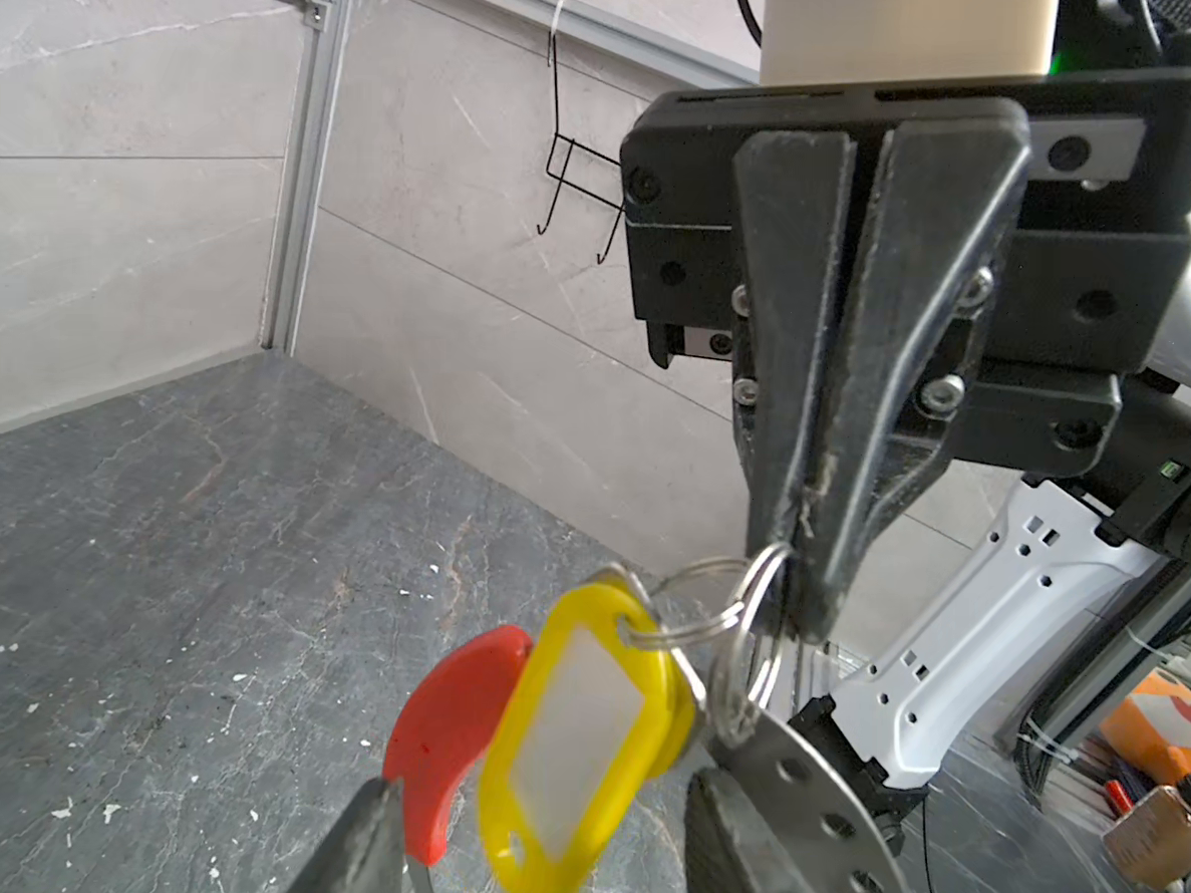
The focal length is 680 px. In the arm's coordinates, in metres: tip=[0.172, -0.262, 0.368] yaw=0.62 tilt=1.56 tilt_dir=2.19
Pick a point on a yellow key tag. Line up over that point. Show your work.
Yellow key tag: at (575, 746)
Where the gripper would land: (540, 820)
Offset right in the image ≈ 0.001 m
Offset up in the image ≈ 0.001 m
Image right, in the arm's axes = (cos(yaw), sin(yaw)) = (cos(0.62), sin(0.62)) = (0.814, 0.581)
Image up, in the arm's axes = (-sin(yaw), cos(yaw)) = (-0.581, 0.814)
Move = offset right * image right + offset up * image up = 0.001 * (0.814, 0.581) + 0.001 * (-0.581, 0.814) = (0.000, 0.001) m
New position = tip + move = (0.172, -0.262) + (0.000, 0.001) = (0.172, -0.261) m
Distance to move = sqrt(0.000^2 + 0.001^2) = 0.001 m
Lined up before moving (within 0.02 m)? 0.001 < 0.02, so yes
